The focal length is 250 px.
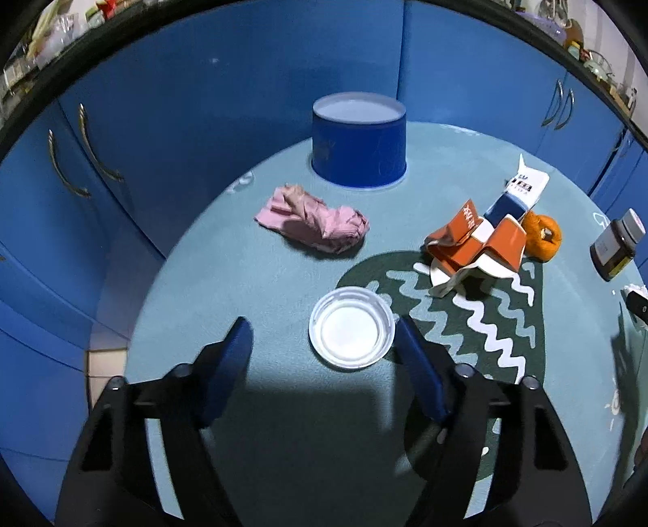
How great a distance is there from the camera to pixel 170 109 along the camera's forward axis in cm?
17.7

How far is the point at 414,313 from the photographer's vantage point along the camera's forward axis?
0.412 ft

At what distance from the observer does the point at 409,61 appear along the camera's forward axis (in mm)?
195

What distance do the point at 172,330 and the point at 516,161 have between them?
36.8cm

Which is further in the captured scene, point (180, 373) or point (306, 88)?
point (306, 88)

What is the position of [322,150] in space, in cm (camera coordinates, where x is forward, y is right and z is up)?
(17.0, 0.0, 8.1)

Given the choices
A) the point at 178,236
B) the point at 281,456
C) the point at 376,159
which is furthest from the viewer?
the point at 178,236

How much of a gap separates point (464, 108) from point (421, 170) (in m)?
0.18

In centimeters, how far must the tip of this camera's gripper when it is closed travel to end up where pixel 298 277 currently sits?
3.1

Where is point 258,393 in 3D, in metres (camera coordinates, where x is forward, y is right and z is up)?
(0.106, -0.031, -0.064)

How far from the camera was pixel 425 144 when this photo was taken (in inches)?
8.67

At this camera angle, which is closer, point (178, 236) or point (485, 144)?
point (485, 144)

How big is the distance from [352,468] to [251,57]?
30.0 cm

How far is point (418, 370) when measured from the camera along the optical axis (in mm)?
83

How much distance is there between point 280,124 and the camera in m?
0.23

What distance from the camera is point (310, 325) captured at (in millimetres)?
115

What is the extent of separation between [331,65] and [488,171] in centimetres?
18.7

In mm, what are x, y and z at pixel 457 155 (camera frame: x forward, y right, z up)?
(210, 135, 107)

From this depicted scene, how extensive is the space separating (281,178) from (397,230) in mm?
102

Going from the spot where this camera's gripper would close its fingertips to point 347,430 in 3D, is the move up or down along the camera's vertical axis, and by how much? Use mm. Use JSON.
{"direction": "down", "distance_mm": 43}

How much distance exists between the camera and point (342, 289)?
0.411 ft

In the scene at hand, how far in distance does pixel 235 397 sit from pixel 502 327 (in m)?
0.15

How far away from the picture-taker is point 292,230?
0.487ft

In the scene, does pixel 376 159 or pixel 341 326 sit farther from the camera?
pixel 376 159

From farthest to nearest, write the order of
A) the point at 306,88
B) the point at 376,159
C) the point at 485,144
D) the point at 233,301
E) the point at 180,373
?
the point at 485,144 → the point at 306,88 → the point at 376,159 → the point at 233,301 → the point at 180,373

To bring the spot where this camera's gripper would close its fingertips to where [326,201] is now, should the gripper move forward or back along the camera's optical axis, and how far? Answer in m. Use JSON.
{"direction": "forward", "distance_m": 0.043}

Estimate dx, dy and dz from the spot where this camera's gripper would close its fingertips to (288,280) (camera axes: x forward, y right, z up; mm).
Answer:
(10, -19, 24)
